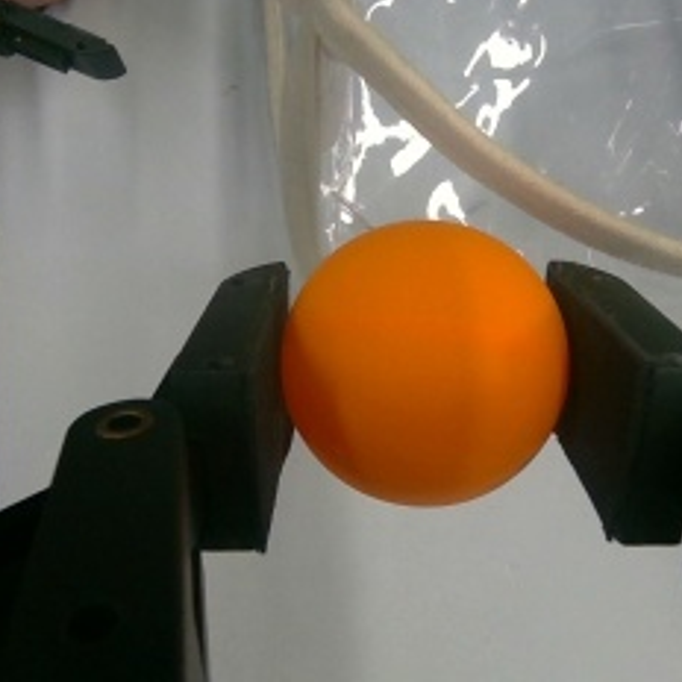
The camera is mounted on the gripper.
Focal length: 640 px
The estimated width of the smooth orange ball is 43 millimetres.
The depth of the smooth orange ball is 90 millimetres.
